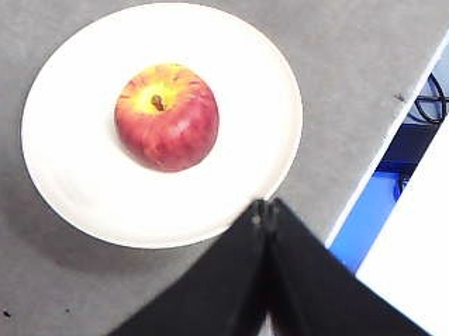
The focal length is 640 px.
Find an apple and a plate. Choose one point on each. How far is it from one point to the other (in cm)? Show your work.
Apple: at (166, 110), depth ≈ 43.7 cm
Plate: at (120, 201), depth ≈ 44.7 cm
Difference across the image ≈ 7.3 cm
Depth difference = 44.7 - 43.7 = 1.0 cm
Straight-line distance = √(difference across the image² + depth difference²) = √(7.3² + 1.0²) = 7.4 cm
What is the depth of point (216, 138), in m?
0.473
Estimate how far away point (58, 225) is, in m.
0.446
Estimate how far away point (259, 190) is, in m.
0.453
